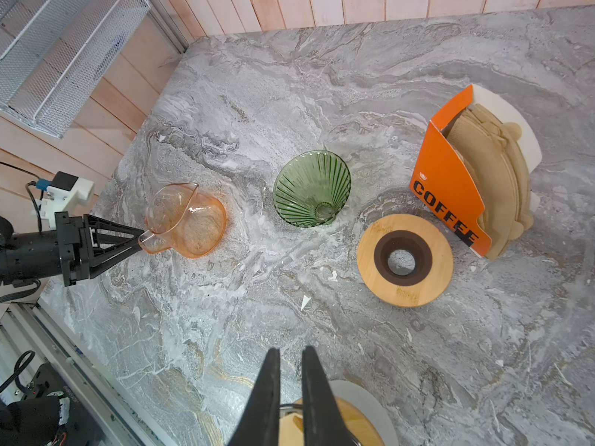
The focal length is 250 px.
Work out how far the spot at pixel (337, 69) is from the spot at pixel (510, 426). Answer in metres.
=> 0.503 m
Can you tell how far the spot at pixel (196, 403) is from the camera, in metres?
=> 0.334 m
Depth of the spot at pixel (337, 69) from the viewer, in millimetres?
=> 455 mm
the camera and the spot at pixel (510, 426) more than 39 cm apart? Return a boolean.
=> false
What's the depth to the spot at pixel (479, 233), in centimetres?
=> 26.1 cm
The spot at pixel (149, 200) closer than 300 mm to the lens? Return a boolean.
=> false
